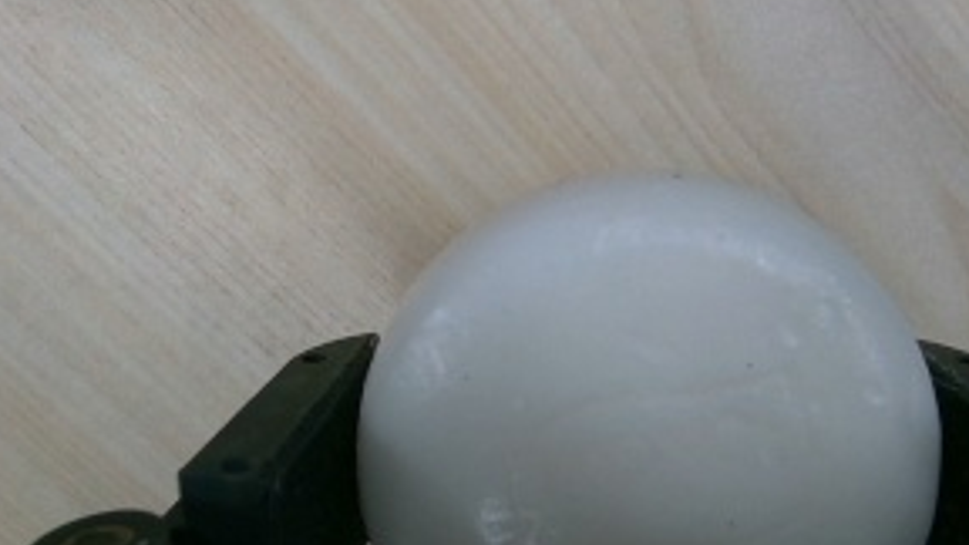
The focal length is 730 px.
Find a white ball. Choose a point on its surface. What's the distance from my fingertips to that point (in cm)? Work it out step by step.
Where the fingertips would meet: at (625, 378), depth ≈ 11.2 cm
White ball: at (651, 425), depth ≈ 7.2 cm
Forward = object depth − fingertip depth = 7.2 − 11.2 = -4.0 cm
Right of the fingertips ≈ -0.1 cm
Down from the fingertips ≈ 0.2 cm
Total distance = √(forward² + right² + down²) = √((-4.0)² + (-0.1)² + 0.2²) = 4.0 cm
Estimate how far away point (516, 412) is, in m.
0.07
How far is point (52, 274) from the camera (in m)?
0.14
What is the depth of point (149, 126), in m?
0.13
